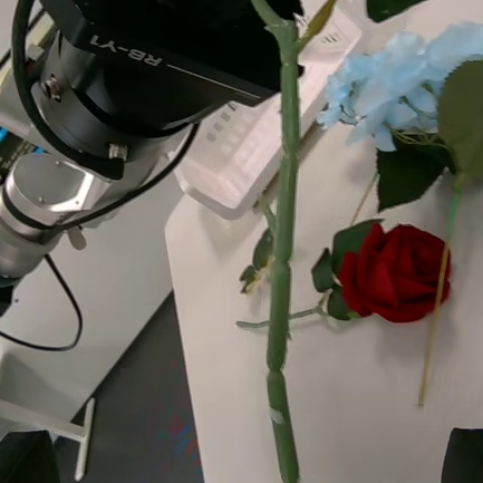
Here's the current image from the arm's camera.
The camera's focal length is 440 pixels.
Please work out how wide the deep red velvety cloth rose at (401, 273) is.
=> Somewhere near 0.071 metres.
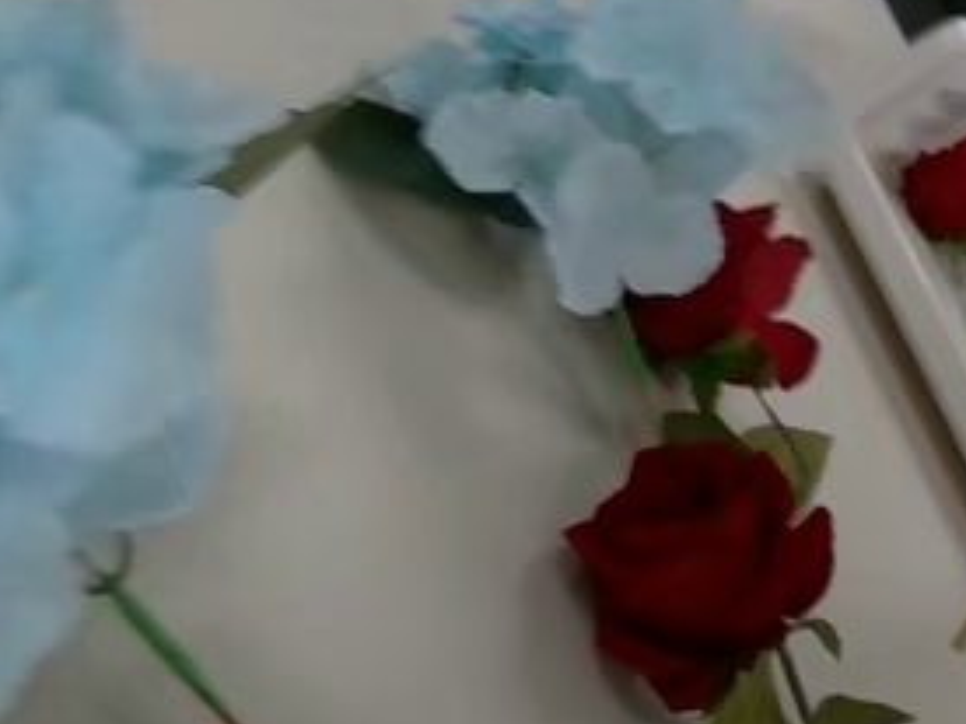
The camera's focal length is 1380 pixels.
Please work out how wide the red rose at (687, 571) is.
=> Somewhere near 0.084 metres.
